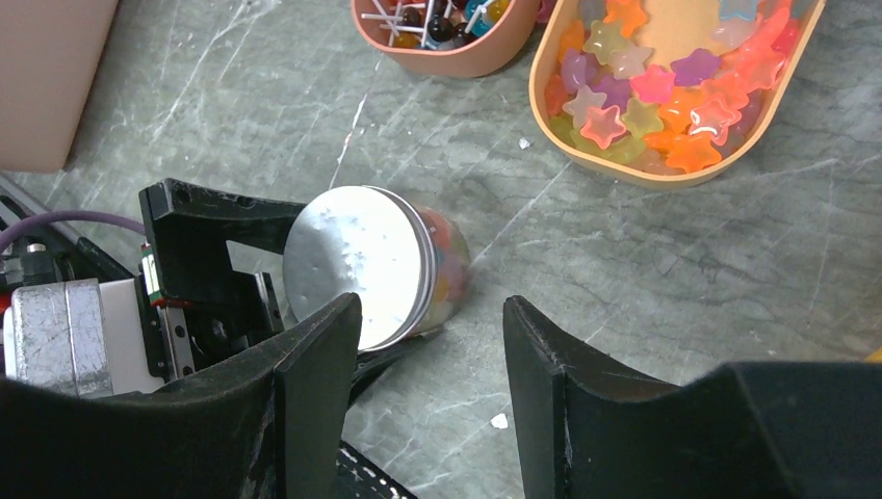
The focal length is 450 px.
Measured along the approach axis, the fingertips are short of the silver lid by 63 mm.
Measured along the approach axis, the fingertips are short of the orange tray located at (675, 30) by 144 mm.
The sideways correction needed to align the end effector with the silver lid is 41 mm left.
To line the gripper up with the orange tray located at (675, 30), it needs to move 117 mm right.
